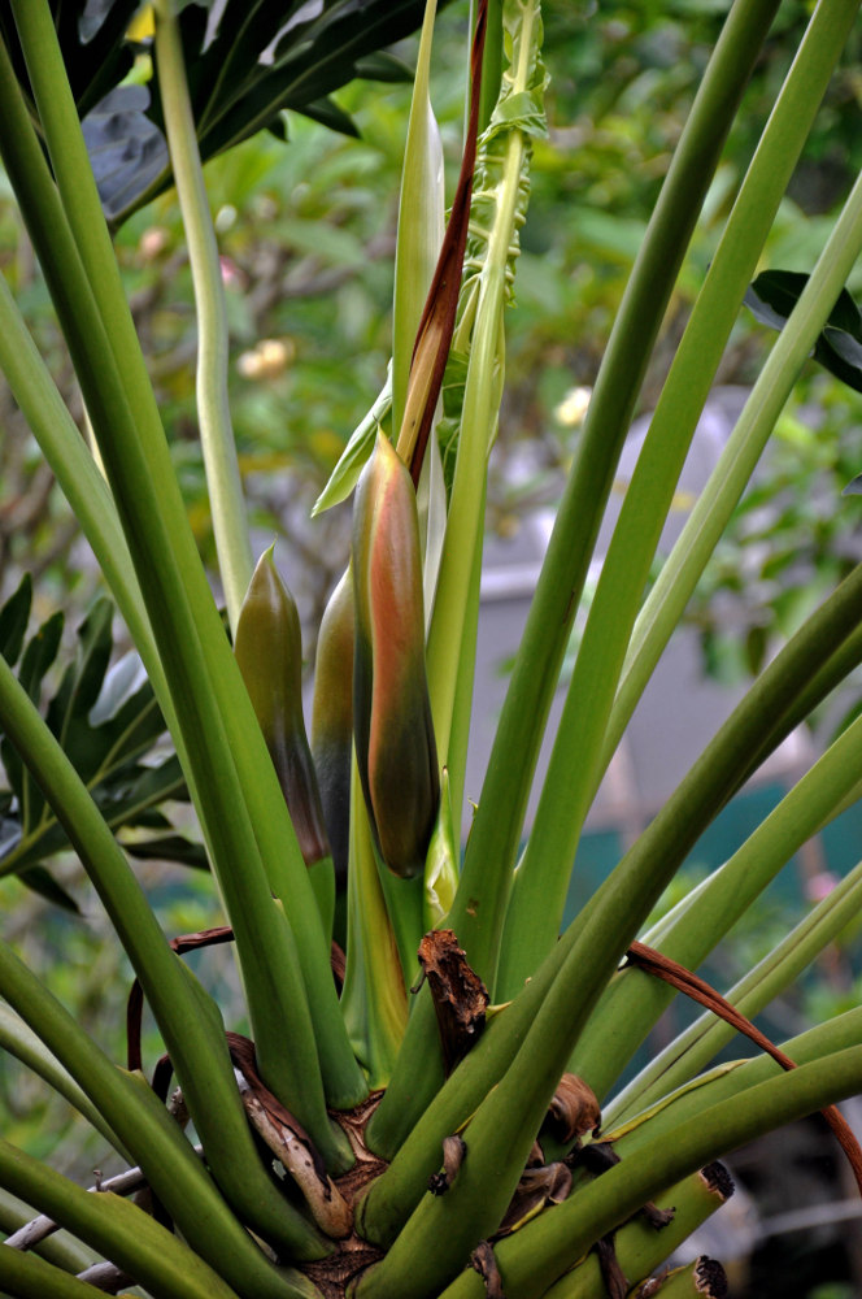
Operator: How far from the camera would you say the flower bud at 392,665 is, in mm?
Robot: approximately 1060 mm
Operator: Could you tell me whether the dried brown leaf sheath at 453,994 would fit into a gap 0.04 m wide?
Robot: yes
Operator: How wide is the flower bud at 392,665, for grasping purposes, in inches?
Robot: approximately 1.6 in
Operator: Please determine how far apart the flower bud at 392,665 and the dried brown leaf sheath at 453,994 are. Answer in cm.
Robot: approximately 19.2 cm
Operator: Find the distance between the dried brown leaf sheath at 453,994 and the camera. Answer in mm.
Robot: approximately 1000 mm
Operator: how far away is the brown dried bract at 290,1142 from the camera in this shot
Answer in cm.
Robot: approximately 102.9 cm
